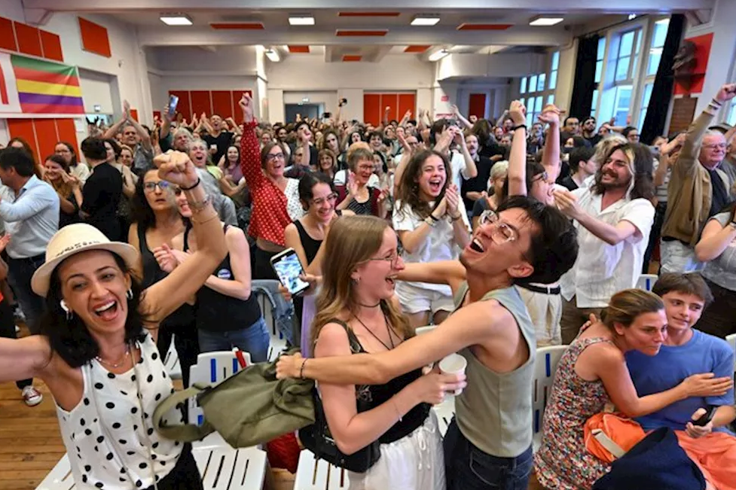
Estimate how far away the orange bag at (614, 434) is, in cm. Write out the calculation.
Endpoints: (590, 454), (631, 419)
Actual size ~ 22.0 cm
Size in pixels = sqrt((631 - 590)**2 + (454 - 419)**2) = 54 px
Focal length ~ 450 px
Distance from the camera = focal length * actual size / size in pixels = 450 * 22.0 / 54 = 183.3 cm
